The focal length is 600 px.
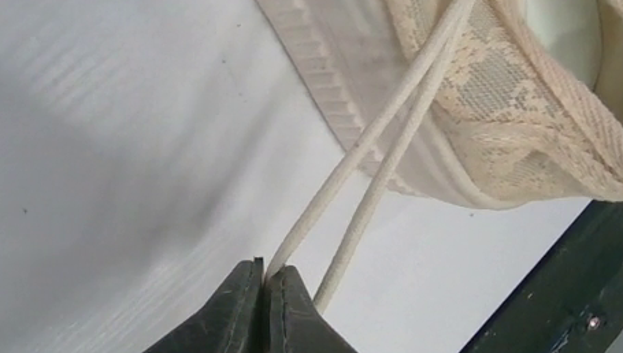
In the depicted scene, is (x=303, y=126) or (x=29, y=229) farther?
(x=303, y=126)

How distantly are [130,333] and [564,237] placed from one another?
233 millimetres

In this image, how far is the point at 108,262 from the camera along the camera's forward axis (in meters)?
0.157

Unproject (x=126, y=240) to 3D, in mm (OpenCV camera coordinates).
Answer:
(-50, 17, 158)

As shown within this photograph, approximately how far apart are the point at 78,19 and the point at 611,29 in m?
0.156

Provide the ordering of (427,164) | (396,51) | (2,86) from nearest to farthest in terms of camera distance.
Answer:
(2,86) < (396,51) < (427,164)

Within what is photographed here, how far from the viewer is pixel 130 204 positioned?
156mm

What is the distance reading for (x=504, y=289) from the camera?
0.951ft

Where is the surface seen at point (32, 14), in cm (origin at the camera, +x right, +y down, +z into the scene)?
(-6.1, -3.5, 12.8)

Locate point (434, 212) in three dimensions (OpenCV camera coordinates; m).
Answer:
(0.049, 0.015, 0.237)

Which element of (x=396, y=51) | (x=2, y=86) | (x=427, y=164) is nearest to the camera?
(x=2, y=86)

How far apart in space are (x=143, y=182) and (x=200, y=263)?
0.033m

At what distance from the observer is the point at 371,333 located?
0.237 meters

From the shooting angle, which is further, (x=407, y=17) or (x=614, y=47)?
(x=614, y=47)

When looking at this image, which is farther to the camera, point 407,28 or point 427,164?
point 427,164

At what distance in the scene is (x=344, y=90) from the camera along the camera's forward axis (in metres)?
0.169

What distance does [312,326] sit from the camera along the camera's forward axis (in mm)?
100

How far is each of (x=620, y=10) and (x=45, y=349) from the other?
0.605ft

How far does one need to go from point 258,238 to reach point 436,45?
3.19 inches

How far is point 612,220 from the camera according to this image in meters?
0.332

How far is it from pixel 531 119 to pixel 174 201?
0.324 ft

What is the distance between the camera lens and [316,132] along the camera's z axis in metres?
0.187

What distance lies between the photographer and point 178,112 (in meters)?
0.156
